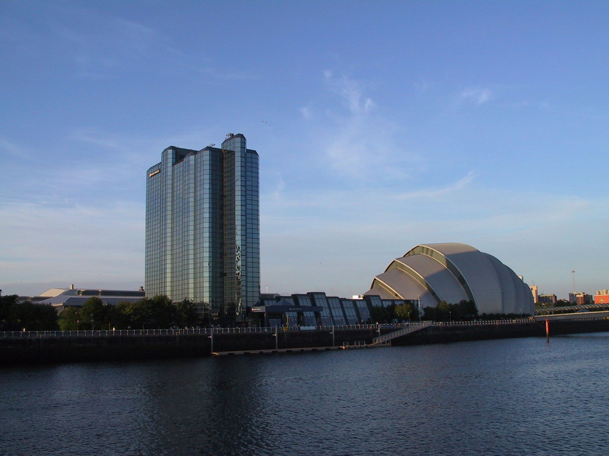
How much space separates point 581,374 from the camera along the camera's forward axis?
61.8 metres

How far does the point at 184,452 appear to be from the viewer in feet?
107

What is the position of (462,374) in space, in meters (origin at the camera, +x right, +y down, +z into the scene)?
(17.63, 16.31, 62.97)

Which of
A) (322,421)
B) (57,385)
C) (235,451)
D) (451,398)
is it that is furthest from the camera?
(57,385)

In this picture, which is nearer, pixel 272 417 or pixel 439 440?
pixel 439 440

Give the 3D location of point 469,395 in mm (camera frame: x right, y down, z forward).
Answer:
(14384, 14643, 49344)

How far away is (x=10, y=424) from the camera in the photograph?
1561 inches

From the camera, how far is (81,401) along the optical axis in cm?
4816

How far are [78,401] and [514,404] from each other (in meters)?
36.2

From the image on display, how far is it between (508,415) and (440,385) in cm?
1406

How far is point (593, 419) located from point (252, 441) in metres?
23.9

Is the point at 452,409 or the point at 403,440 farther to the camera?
the point at 452,409

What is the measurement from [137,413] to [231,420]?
783 cm

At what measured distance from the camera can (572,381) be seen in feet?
187

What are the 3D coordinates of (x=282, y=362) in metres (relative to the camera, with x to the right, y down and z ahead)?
(-3.05, 18.90, 79.44)

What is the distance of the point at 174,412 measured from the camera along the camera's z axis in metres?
43.2

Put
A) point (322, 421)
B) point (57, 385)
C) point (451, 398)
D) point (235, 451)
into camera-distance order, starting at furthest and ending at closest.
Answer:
point (57, 385)
point (451, 398)
point (322, 421)
point (235, 451)

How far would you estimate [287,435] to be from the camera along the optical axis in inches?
1442

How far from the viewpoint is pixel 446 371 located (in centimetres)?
6569

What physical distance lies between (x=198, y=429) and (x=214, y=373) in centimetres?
2819

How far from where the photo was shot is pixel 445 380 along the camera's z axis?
58.5m

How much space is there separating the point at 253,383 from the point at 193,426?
1935 cm

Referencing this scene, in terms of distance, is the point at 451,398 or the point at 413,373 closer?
the point at 451,398
